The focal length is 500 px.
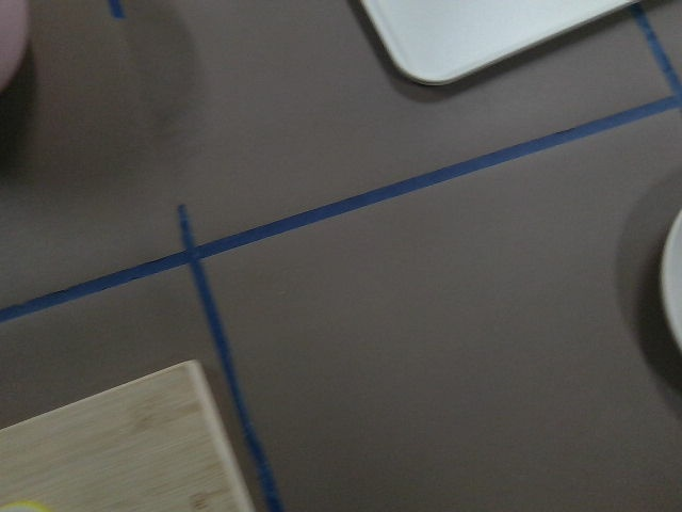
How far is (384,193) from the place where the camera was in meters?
0.379

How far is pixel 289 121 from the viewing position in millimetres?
389

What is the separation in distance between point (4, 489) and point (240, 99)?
325 millimetres

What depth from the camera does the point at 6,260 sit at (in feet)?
1.231

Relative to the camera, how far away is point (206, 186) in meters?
0.382

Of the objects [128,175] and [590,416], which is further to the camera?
[128,175]

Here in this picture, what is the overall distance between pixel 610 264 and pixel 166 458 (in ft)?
1.128

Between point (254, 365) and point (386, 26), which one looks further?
point (386, 26)

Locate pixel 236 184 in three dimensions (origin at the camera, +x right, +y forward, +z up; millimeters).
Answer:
(-81, 382, 58)

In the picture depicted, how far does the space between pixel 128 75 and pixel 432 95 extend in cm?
24.4

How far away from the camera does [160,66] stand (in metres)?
0.400

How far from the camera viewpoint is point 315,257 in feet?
1.219

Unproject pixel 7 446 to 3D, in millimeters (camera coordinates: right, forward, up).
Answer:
(-229, 338, -129)

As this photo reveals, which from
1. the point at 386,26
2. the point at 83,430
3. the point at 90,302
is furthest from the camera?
the point at 386,26

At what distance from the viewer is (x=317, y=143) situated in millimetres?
386

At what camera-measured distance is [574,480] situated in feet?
1.124

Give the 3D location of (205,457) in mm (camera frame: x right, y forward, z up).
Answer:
(-92, 334, -133)

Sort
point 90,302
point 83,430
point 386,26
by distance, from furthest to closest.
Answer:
point 386,26 > point 90,302 > point 83,430

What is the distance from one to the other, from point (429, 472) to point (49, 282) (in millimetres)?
311

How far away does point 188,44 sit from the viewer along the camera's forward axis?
0.403m

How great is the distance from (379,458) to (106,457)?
0.187 m

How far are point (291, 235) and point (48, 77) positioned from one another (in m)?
0.239
